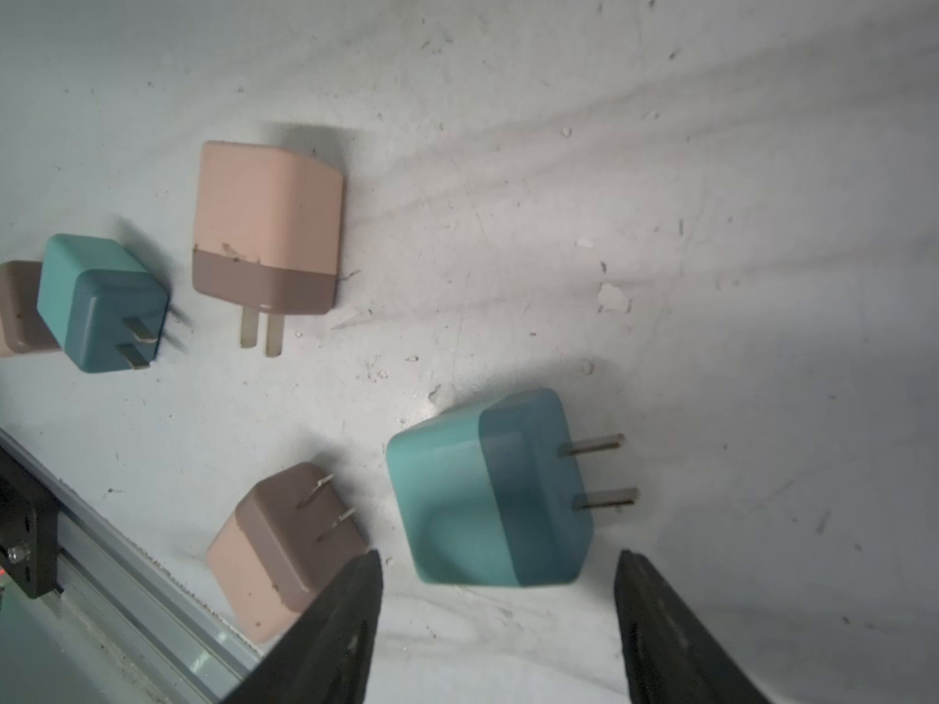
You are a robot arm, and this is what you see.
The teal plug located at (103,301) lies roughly 19 cm from the fingertips.
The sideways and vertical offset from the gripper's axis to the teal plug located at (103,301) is 16 cm left and 3 cm up.
